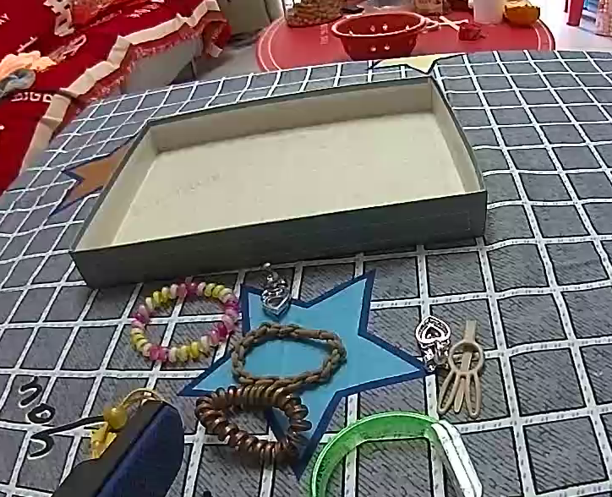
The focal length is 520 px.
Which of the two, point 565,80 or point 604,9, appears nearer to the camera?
point 565,80

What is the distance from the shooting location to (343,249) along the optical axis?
337mm

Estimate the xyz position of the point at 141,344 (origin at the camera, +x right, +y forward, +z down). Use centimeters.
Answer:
(-10.2, 30.5, 5.7)

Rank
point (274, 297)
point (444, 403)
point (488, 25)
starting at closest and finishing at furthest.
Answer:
point (444, 403) < point (274, 297) < point (488, 25)

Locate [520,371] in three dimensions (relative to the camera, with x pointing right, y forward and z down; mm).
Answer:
(107, 242, 63)

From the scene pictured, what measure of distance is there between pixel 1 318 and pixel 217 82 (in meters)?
0.425

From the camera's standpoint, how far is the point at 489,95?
498 mm

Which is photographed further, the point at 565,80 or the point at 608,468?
the point at 565,80

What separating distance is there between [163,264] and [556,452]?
0.268 meters

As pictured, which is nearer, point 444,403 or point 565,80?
point 444,403

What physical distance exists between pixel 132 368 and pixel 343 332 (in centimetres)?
13.0

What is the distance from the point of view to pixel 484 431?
0.222m

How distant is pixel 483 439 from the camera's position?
0.719 ft

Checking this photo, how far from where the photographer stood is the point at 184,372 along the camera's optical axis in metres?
0.290

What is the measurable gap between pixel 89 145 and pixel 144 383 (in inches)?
16.21

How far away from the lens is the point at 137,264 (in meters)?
0.349

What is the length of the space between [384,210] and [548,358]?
133 millimetres

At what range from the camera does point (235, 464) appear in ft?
0.775

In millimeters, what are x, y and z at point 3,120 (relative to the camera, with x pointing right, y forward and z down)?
(-792, 1151, -323)

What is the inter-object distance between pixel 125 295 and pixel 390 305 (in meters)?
0.187

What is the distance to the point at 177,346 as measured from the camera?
307 mm

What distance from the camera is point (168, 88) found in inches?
26.97

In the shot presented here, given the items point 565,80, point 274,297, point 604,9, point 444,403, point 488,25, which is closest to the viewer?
point 444,403
